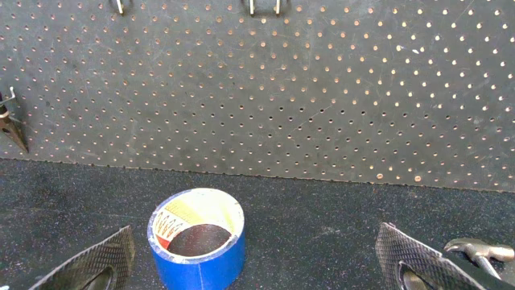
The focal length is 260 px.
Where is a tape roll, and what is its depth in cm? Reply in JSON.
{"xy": [195, 232], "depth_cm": 29.6}
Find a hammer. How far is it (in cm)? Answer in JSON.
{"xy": [478, 250], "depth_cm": 25.9}
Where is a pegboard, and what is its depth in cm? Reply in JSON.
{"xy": [352, 91], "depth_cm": 31.8}
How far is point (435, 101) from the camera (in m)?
0.31
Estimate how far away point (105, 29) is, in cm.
32.3
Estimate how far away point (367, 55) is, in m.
0.30
